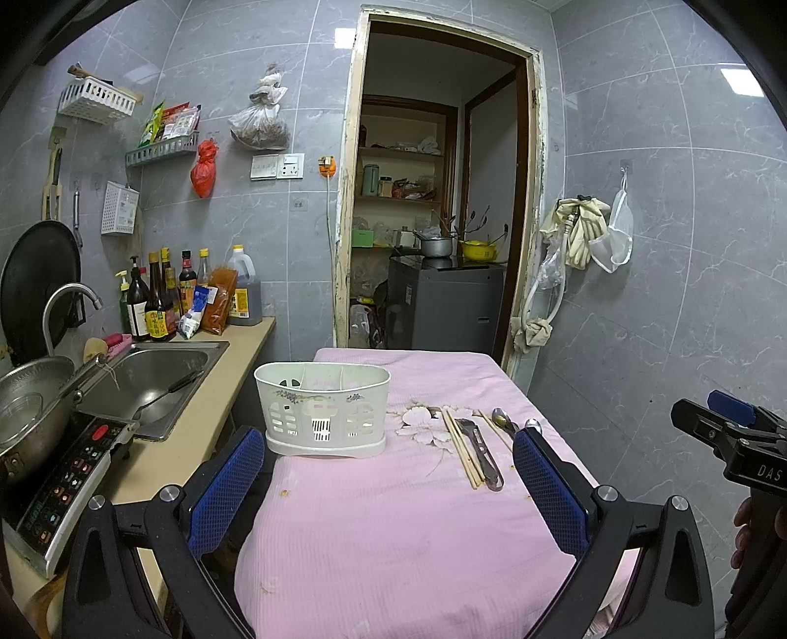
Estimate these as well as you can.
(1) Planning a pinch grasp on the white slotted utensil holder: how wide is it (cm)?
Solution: 17 cm
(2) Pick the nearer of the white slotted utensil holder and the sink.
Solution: the white slotted utensil holder
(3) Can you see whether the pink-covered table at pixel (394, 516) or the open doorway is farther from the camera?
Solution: the open doorway
